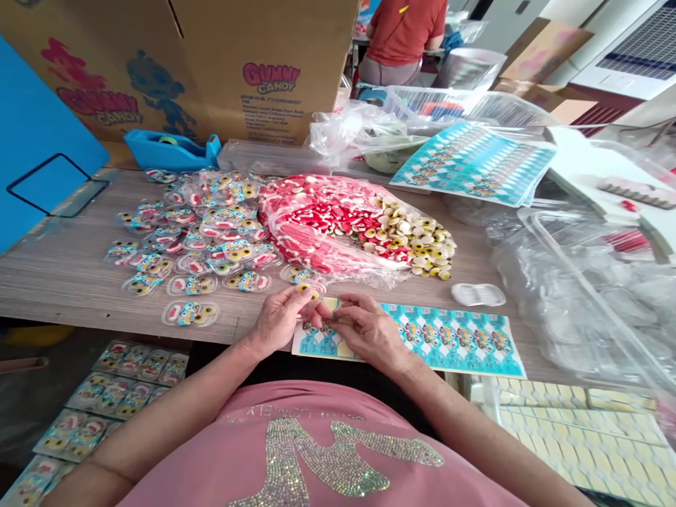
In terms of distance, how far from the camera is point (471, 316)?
41.7cm

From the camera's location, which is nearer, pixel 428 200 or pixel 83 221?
pixel 83 221

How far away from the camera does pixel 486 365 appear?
1.229 ft

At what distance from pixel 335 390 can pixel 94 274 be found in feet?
1.448

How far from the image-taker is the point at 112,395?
1.283 ft

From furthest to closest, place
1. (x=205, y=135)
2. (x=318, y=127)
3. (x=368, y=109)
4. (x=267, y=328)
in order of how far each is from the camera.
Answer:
1. (x=368, y=109)
2. (x=205, y=135)
3. (x=318, y=127)
4. (x=267, y=328)

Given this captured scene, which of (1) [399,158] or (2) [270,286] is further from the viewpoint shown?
(1) [399,158]

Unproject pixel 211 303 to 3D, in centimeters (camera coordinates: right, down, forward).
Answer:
(-20.1, 10.6, 31.8)

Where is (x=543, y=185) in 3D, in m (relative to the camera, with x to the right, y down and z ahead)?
(0.448, -0.201, 0.602)

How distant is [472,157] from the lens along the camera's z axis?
0.513m

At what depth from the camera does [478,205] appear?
0.563 metres

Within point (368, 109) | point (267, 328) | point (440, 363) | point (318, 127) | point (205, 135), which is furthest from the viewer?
point (368, 109)

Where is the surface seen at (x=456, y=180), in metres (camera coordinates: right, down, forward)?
(0.215, -0.183, 0.475)

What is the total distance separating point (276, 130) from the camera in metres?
0.521

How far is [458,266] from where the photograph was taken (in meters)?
0.508

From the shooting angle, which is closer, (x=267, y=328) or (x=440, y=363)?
(x=267, y=328)

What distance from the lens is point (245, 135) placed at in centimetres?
52.5

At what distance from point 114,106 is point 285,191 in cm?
50.3

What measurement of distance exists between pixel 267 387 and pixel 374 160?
25.90 inches

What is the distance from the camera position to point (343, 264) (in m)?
0.405

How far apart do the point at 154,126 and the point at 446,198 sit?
76.8 cm

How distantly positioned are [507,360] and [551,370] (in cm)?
5.8

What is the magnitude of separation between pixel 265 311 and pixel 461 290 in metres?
0.343
